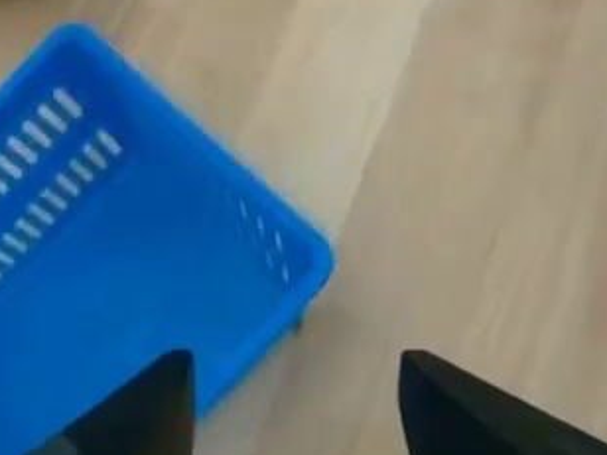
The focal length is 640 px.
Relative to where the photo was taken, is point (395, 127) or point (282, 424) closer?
point (282, 424)

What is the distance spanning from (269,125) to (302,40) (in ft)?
0.113

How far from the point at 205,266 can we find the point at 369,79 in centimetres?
8.6

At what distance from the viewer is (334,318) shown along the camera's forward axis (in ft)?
0.680

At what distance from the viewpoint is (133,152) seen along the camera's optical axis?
234mm

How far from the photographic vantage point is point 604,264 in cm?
19.9

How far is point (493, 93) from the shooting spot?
8.66 inches

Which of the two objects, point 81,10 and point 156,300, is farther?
point 81,10

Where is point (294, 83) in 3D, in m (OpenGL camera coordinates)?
(-0.004, 0.051, -0.234)

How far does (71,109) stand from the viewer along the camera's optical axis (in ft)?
0.678

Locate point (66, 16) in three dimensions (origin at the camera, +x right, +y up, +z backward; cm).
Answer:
(-9.8, 8.7, -26.1)

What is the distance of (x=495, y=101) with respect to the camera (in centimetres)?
21.9

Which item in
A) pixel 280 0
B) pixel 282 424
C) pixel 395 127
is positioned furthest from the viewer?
pixel 280 0

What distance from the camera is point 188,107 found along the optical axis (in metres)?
0.238

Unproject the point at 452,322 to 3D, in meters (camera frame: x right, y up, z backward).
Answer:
(0.045, -0.029, -0.201)

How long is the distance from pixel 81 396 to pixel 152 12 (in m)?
0.150

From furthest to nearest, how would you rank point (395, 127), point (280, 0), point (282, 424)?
point (280, 0) → point (395, 127) → point (282, 424)

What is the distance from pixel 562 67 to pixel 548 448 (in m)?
0.175

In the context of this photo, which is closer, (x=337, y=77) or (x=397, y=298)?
(x=397, y=298)

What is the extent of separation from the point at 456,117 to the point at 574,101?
3.6 cm

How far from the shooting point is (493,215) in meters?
0.208

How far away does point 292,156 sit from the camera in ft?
0.740

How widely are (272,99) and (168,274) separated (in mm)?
73
